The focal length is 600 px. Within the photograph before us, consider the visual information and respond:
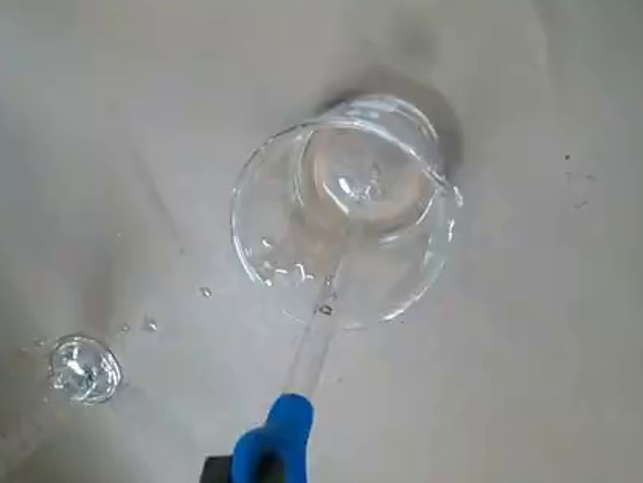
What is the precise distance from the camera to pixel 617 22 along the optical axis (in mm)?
313

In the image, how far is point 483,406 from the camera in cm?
39.5

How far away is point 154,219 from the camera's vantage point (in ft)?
1.298

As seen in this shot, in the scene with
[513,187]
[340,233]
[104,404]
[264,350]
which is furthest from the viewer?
[104,404]

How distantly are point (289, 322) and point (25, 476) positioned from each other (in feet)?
0.990

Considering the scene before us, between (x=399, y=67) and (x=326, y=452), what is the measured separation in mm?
269

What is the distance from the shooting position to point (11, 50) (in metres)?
0.376

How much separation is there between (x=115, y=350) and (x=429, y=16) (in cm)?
31.0

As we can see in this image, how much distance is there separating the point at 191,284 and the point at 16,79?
0.573 feet

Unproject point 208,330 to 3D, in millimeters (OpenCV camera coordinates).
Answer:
(-79, 63, 416)

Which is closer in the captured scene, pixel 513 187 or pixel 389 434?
pixel 513 187

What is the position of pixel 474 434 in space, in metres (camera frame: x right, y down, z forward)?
(0.102, 0.130, 0.404)

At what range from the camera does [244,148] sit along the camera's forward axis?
0.368 metres

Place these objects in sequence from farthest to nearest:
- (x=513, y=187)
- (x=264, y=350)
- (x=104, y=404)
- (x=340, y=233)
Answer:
1. (x=104, y=404)
2. (x=264, y=350)
3. (x=340, y=233)
4. (x=513, y=187)

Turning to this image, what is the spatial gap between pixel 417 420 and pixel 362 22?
255mm

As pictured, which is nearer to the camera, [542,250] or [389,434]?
[542,250]

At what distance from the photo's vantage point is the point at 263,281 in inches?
15.56

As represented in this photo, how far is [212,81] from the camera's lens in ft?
1.178

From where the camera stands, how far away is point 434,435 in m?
0.410

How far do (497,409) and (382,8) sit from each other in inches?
10.08

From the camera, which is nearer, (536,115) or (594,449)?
(536,115)

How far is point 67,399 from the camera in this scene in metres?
0.463

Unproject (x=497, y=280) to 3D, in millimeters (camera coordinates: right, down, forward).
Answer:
(105, 24, 366)
